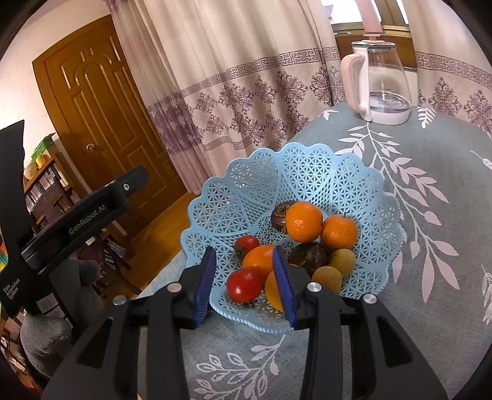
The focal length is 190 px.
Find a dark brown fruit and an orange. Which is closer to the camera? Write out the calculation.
Dark brown fruit: at (277, 218), depth: about 20.2 cm
Orange: at (303, 217), depth: about 16.0 cm
Compare the depths: 16.0 < 20.2
Closer to the camera: orange
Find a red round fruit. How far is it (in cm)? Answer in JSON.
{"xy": [243, 285], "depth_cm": 13.7}
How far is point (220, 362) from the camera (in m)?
0.126
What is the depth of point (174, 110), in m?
1.186
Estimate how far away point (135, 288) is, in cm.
97.4
